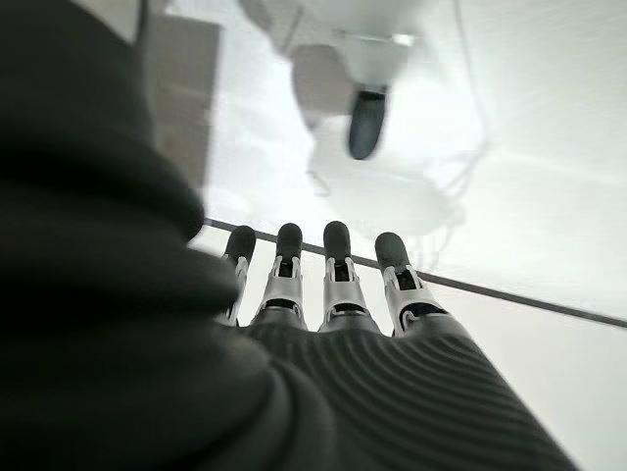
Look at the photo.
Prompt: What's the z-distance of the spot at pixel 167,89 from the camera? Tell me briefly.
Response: That's 57.0 centimeters.

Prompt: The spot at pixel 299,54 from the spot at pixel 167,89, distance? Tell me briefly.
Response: Somewhere around 26.3 centimeters.

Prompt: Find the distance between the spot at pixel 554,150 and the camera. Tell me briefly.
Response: Somewhere near 47.1 centimeters.

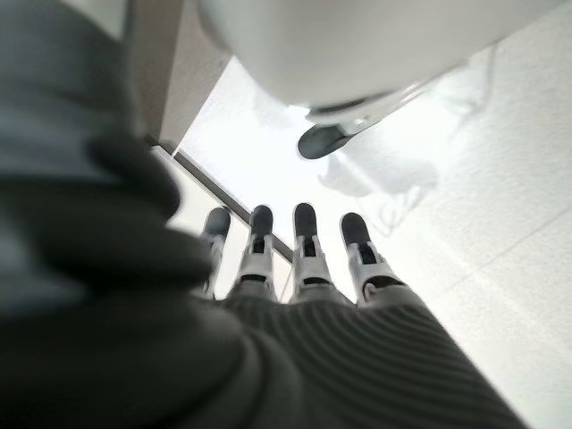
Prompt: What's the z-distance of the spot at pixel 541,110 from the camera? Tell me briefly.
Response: That's 44.5 centimeters.

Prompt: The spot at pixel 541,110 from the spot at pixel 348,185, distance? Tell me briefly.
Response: Somewhere around 33.8 centimeters.

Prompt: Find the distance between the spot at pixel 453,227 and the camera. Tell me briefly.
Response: Somewhere near 53.9 centimeters.

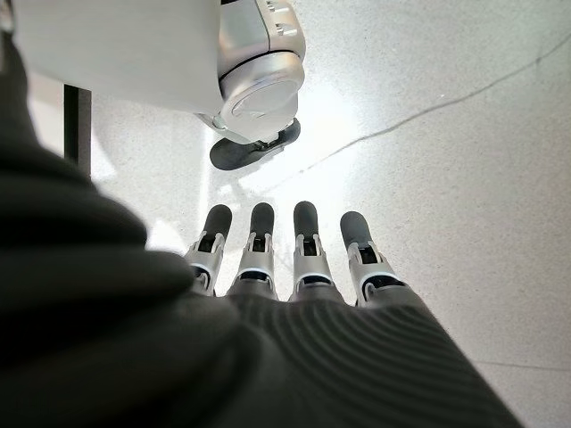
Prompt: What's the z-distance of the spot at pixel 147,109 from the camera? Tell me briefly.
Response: That's 53.4 centimeters.

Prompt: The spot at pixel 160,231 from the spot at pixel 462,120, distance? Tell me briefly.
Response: Somewhere around 63.6 centimeters.

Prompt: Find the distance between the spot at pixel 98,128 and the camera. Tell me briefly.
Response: Somewhere near 53.3 centimeters.

